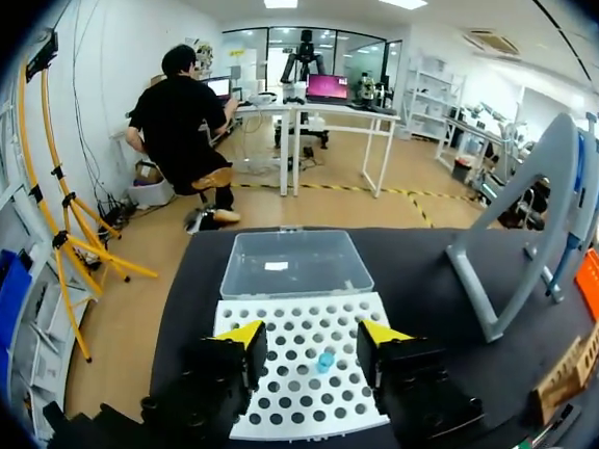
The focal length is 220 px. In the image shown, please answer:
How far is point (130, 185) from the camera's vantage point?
1.585 metres

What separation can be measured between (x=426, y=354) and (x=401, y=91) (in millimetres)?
4964

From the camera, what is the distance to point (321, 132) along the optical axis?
8.832ft

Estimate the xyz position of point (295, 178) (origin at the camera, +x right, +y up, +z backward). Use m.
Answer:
(-0.031, 0.375, -1.766)

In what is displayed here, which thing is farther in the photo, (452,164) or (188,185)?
(452,164)

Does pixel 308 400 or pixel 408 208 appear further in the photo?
pixel 408 208

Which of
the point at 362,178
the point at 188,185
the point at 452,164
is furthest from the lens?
the point at 452,164

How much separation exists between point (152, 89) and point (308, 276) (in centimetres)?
120.1

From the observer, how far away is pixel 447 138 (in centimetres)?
379.6

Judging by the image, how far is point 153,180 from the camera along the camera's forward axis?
5.011ft

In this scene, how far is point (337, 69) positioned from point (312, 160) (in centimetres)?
368.2

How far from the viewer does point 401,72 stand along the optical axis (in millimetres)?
3412

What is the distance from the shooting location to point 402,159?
2689 millimetres

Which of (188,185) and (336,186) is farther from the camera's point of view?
(336,186)

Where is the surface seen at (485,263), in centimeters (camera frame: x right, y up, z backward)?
(31.8, -6.1, -27.7)

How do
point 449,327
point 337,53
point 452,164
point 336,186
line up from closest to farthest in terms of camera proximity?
1. point 449,327
2. point 336,186
3. point 452,164
4. point 337,53

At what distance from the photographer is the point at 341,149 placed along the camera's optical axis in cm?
276.8

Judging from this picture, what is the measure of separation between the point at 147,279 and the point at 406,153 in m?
3.421

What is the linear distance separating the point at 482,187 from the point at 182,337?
309.1 cm

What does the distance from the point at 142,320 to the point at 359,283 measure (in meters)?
1.249

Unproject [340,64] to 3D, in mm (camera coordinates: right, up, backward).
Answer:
(921, 3886, -4253)

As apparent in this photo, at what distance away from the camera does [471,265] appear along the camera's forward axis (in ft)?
0.899

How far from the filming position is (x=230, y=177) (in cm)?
131.9
